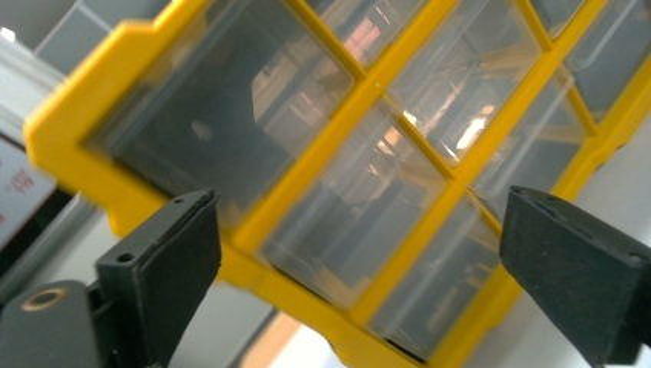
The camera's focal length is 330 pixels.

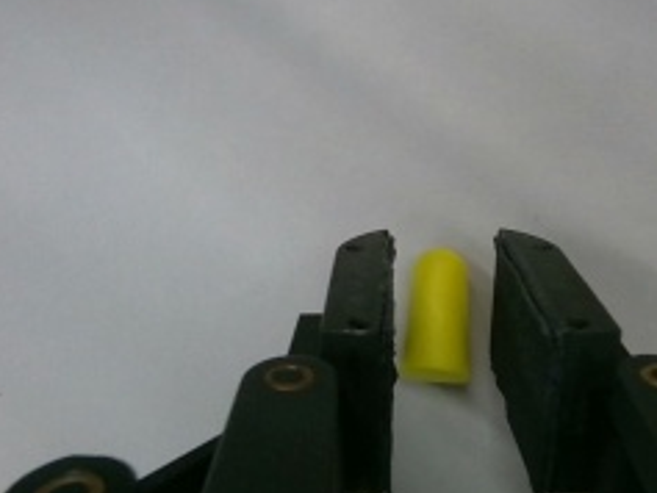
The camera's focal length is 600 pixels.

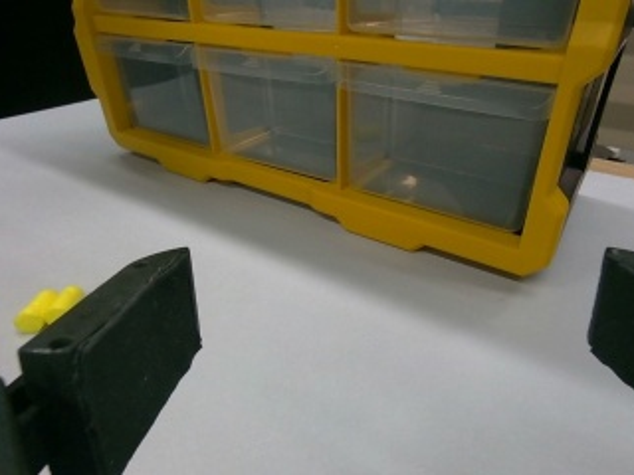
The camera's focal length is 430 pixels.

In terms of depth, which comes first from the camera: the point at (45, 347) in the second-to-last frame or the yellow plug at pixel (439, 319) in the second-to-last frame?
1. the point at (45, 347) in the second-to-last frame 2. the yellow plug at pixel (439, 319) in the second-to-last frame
2
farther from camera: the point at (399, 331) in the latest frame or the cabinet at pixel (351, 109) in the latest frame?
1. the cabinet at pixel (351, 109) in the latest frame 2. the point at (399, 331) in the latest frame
1
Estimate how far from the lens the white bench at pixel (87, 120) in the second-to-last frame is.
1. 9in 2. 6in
2
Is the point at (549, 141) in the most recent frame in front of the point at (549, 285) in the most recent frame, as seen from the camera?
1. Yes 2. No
1
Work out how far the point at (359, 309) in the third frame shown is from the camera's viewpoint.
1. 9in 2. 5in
1
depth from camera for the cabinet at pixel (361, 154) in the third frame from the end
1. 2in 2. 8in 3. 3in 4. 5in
2
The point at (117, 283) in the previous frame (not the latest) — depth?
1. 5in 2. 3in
1
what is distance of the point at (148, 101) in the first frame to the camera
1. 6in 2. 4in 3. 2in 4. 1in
1
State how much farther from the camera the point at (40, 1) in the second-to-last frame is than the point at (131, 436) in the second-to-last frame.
2in
